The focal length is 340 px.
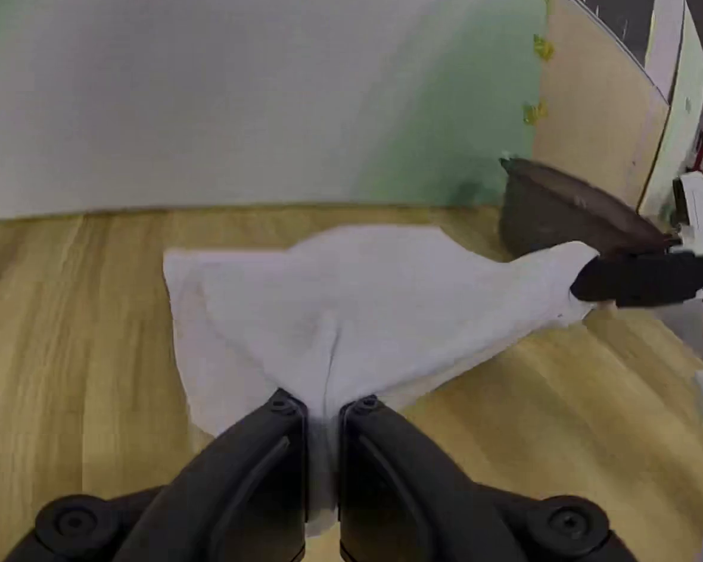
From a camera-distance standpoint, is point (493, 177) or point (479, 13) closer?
point (479, 13)

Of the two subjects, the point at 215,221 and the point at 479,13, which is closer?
the point at 215,221

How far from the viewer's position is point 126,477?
0.530 feet

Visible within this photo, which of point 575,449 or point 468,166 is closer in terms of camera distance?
point 575,449

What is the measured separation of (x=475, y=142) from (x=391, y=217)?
0.967 ft

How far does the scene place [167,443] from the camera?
19.1 cm

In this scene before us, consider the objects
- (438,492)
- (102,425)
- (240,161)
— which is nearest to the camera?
(438,492)

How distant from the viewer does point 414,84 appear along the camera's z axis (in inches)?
21.38

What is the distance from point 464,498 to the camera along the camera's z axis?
58mm

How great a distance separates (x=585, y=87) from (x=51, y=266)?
1.35 metres

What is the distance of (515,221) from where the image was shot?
21.84 inches

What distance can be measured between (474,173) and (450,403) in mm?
600

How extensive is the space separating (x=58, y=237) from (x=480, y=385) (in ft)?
1.69

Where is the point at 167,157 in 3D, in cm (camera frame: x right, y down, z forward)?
(-26.5, -17.5, 41.6)

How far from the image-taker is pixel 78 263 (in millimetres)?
298

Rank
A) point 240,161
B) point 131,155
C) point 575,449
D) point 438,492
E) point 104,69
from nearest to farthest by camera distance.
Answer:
1. point 438,492
2. point 575,449
3. point 104,69
4. point 131,155
5. point 240,161

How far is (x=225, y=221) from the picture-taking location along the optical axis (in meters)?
0.45

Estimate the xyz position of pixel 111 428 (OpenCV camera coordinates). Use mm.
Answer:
(-163, 109, 183)

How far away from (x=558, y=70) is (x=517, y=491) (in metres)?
0.99

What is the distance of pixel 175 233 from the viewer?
396mm

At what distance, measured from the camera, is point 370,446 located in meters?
0.08

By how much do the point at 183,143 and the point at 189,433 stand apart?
39.5 centimetres

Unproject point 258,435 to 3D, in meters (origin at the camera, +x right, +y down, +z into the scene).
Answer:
(-0.023, 0.040, 0.080)
